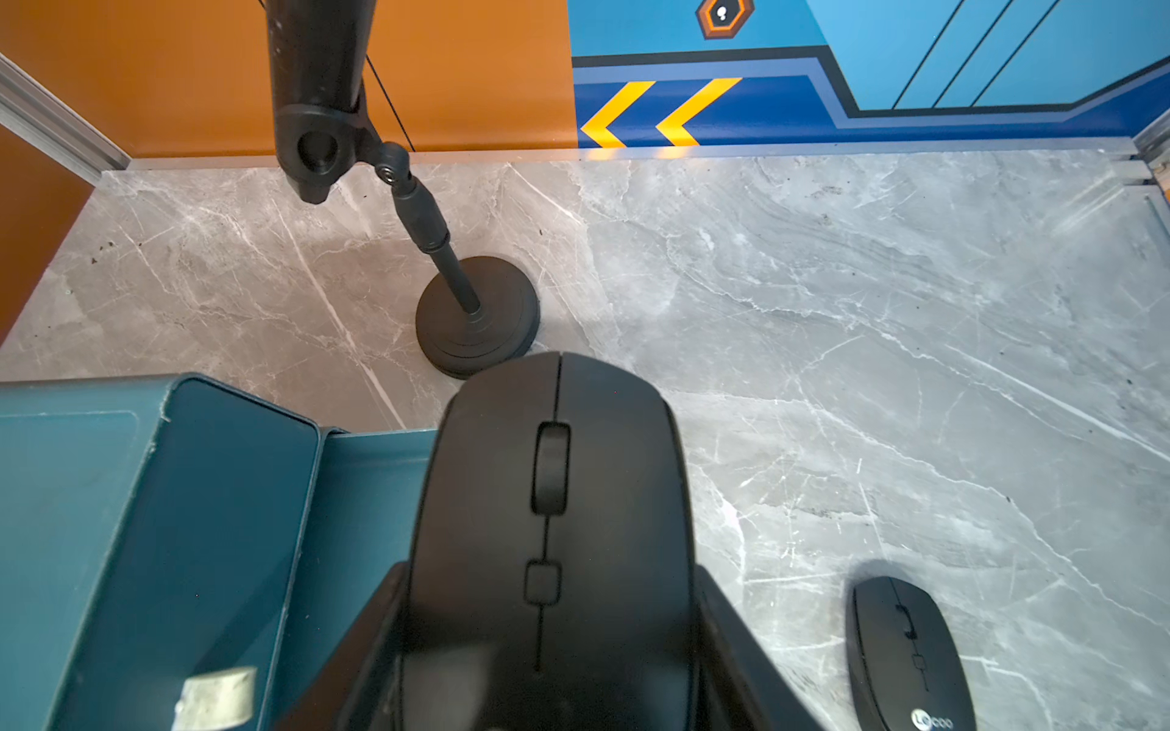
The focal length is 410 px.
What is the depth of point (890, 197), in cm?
39.7
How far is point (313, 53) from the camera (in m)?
0.15
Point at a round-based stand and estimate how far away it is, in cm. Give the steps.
Pixel: (469, 343)
Edges: (418, 338), (534, 290)
Span in the image = sqrt((534 - 418)**2 + (338 - 290)**2) = 126 px
Real span ~ 11.1 cm
Depth = focal length * real span / span in the image = 410 * 11.1 / 126 = 36.1 cm
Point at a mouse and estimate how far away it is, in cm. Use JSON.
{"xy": [908, 678], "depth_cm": 24.2}
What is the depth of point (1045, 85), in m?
0.39
